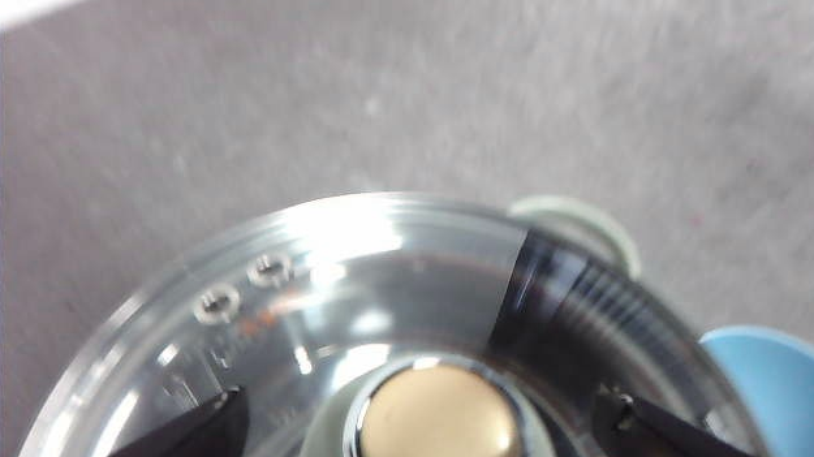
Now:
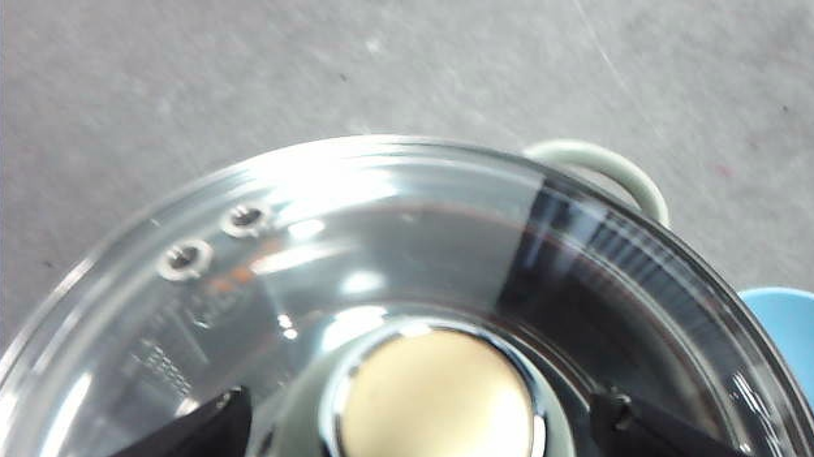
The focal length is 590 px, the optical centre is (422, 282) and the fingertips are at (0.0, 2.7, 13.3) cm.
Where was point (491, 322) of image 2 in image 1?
[484, 359]
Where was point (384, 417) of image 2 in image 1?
[397, 434]
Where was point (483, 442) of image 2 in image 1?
[479, 456]
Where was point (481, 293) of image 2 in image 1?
[474, 334]
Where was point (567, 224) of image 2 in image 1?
[551, 273]
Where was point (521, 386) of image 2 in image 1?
[511, 411]
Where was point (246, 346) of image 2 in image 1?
[263, 380]
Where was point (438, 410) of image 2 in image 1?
[441, 430]
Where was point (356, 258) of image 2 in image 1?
[365, 302]
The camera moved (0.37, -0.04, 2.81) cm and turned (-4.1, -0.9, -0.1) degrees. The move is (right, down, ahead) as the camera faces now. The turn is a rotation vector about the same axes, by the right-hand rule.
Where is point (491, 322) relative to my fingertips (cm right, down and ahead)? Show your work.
In image 1: (484, 359)
Lens distortion: small
With the camera's turn undone = (484, 359) rotated by (4.1, 0.9, 0.1) degrees = (493, 317)
Parallax in y = 317 - 322 = -5 px, too small to triangulate
Depth ≈ 25.9 cm
Right of the camera = (x - centre x) · depth / focal length = (491 - 422) · 25.9 / 590 = 3.0 cm
Down from the camera = (y - centre y) · depth / focal length = (322 - 282) · 25.9 / 590 = 1.8 cm
From the fingertips = (right, down, depth) - fingertips = (3.0, 1.8, 25.9) - (0.0, 2.7, 13.3) = (3.0, -0.9, 12.6) cm
If I closed now, would that point be between the fingertips? no
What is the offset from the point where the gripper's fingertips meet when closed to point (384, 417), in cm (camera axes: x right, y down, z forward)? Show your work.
In image 1: (397, 434)
Lens distortion: small
With the camera's turn undone = (397, 434) rotated by (4.1, 0.9, 0.1) degrees = (406, 390)
Parallax in y = 390 - 417 = -27 px
Pixels from centre = 390 - 282 = 108 px
Depth = (focal length · move down - pixels from centre · move ahead) / parallax = (590 · (-0.04) - 108 · 2.81) / (-27) = (-23.6 - 303.48) / (-27) = -327.08 / (-27) = 12.1 cm
Right of the camera = (x - centre x) · depth / focal length = (384 - 422) · 12.1 / 590 = -0.8 cm
Down from the camera = (y - centre y) · depth / focal length = (417 - 282) · 12.1 / 590 = 2.8 cm
From the fingertips = (right, down, depth) - fingertips = (-0.8, 2.8, 12.1) - (0.0, 2.7, 13.3) = (-0.8, 0.1, -1.2) cm
If I closed now, would that point be between the fingertips? yes
